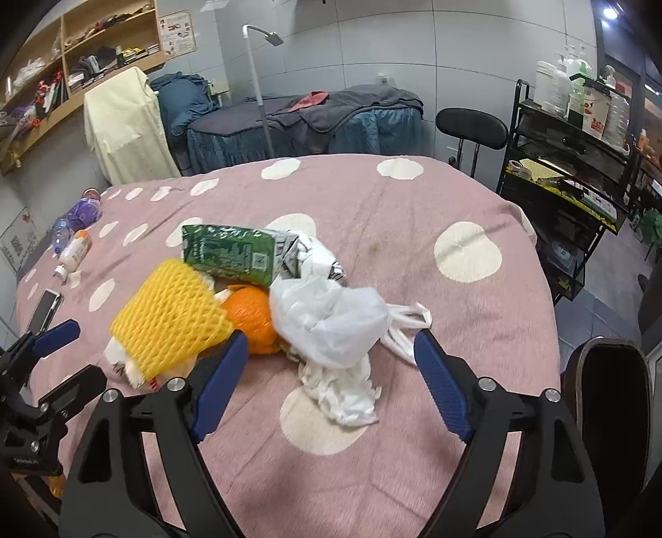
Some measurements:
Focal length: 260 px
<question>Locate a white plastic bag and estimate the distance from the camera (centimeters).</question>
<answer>x=331, y=319, 15.0cm</answer>
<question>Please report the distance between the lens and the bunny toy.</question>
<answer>Not found</answer>
